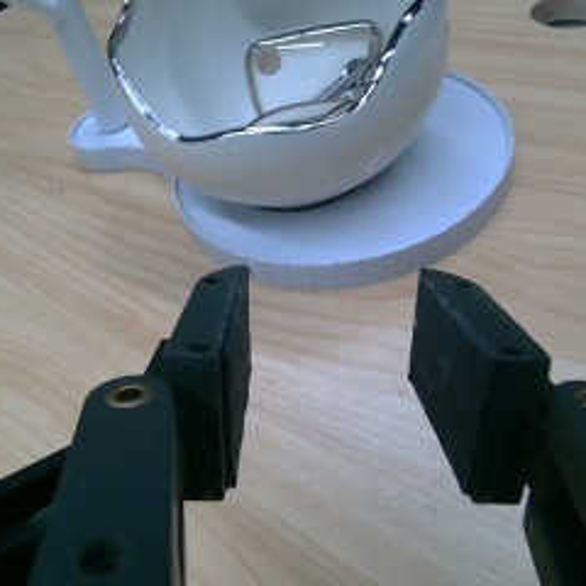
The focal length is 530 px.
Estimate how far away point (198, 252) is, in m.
0.254
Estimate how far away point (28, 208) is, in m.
0.308
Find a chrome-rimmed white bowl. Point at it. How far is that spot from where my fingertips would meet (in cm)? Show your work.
Where the fingertips would meet: pixel (331, 323), depth ≈ 11.2 cm
Chrome-rimmed white bowl: pixel (282, 91), depth ≈ 26.4 cm
Forward = object depth - fingertip depth = 26.4 - 11.2 = 15.2 cm
Right of the fingertips ≈ -1.3 cm
Down from the fingertips ≈ -10.7 cm
Straight-line distance = √(forward² + right² + down²) = √(15.2² + (-1.3)² + (-10.7)²) = 18.6 cm
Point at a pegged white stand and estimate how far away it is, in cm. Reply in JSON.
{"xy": [357, 240], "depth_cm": 21.9}
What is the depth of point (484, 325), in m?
0.080
